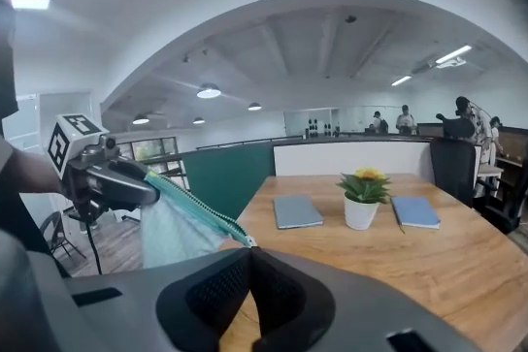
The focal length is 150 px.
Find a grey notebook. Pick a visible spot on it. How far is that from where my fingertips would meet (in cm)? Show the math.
Where the fingertips would meet: pixel (242, 243), depth ≈ 10.7 cm
Grey notebook: pixel (294, 211), depth ≈ 51.0 cm
Forward = object depth − fingertip depth = 51.0 − 10.7 = 40.3 cm
Right of the fingertips ≈ 16.0 cm
Down from the fingertips ≈ 8.4 cm
Straight-line distance = √(forward² + right² + down²) = √(40.3² + 16.0² + 8.4²) = 44.2 cm
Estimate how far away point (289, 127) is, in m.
5.344
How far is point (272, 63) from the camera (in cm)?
354.0
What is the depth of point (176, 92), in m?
3.683
